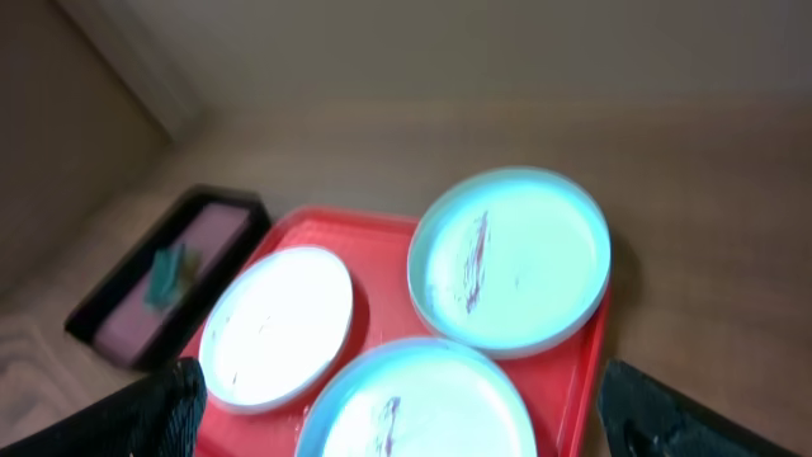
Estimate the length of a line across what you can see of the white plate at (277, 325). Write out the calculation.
Physical size ≈ 18.5 cm
Edge pixels: (212, 393), (342, 263)
Size in the image = √((342 - 212)² + (393 - 263)²) = 184 px
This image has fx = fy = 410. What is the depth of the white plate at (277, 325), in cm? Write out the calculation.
Depth = focal length · physical size / size in the image = 410 · 18.5 / 184 = 41.2 cm
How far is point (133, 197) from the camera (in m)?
0.796
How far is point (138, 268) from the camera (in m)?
0.603
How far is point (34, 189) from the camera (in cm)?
73.9
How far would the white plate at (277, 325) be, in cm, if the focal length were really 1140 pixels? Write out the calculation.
Depth = focal length · physical size / size in the image = 1140 · 18.5 / 184 = 114.6 cm
